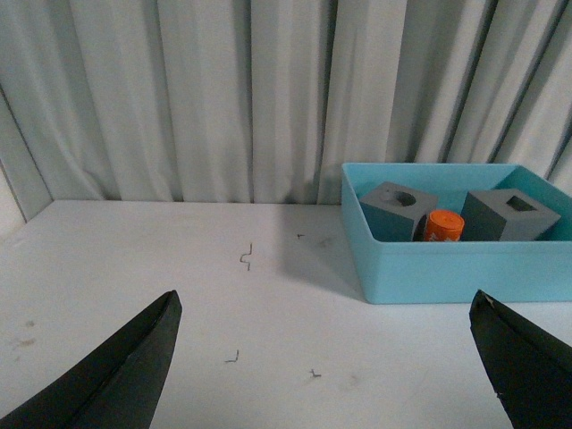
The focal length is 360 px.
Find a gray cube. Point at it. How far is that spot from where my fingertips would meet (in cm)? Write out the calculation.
Where the fingertips would meet: at (317, 294), depth ≈ 10.2 cm
Gray cube: at (396, 209), depth ≈ 49.9 cm
Ahead = object depth − fingertip depth = 49.9 − 10.2 = 39.7 cm
Right of the fingertips ≈ 14.6 cm
Down from the fingertips ≈ -3.5 cm
Distance = √(ahead² + right² + down²) = √(39.7² + 14.6² + (-3.5)²) = 42.4 cm
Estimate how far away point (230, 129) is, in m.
0.588
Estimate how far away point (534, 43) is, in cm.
52.0
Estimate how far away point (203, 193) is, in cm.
66.2
